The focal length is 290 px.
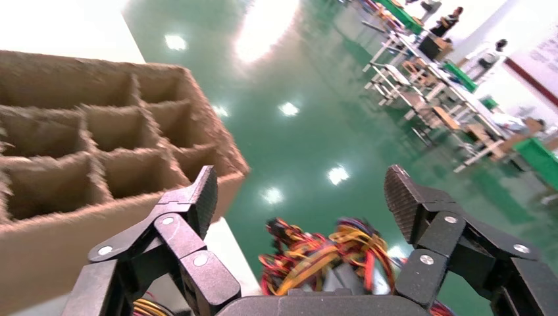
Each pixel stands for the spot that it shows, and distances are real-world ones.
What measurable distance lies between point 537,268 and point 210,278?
9.1cm

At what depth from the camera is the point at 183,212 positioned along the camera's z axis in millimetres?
108

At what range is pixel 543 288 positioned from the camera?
7.5cm

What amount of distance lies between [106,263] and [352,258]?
0.378 metres

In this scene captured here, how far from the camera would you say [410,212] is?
0.120 metres

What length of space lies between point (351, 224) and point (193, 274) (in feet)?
1.249

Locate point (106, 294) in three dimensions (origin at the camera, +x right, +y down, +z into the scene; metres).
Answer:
(-0.044, 0.034, 0.072)

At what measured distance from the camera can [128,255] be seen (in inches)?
3.49

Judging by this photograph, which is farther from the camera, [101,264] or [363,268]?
[363,268]

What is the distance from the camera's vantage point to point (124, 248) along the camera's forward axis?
0.290ft

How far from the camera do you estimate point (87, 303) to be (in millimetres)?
69

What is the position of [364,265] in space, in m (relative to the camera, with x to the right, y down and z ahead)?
(0.117, 0.146, 0.399)

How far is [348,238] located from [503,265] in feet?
1.079

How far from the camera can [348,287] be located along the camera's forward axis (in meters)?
0.384

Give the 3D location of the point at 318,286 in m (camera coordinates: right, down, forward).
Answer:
(0.048, 0.159, 0.363)

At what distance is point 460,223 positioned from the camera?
0.098m

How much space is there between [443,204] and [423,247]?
0.034 m

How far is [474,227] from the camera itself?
3.90 inches
